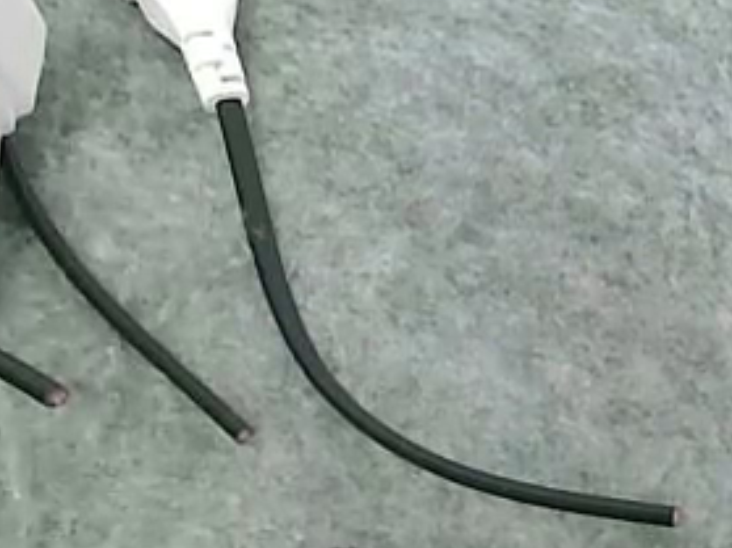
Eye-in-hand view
Depth-wise, of the surface at <300, 9> and the surface at <428, 302>, the nearer is the surface at <428, 302>.
In the real scene, the surface at <683, 74> and the surface at <413, 494> are separated by 5.0 inches, point to point.
The scene depth at the surface at <413, 494> is 7.7 inches.
Relative to the camera, the surface at <683, 74> sits at a depth of 10.6 inches.
